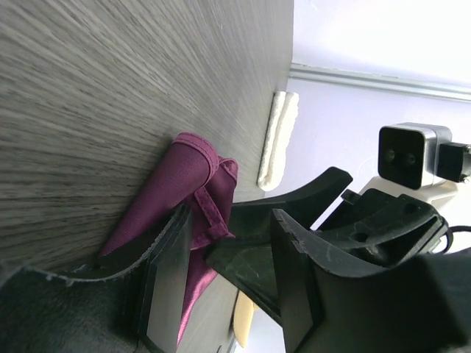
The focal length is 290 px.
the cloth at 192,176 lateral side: left
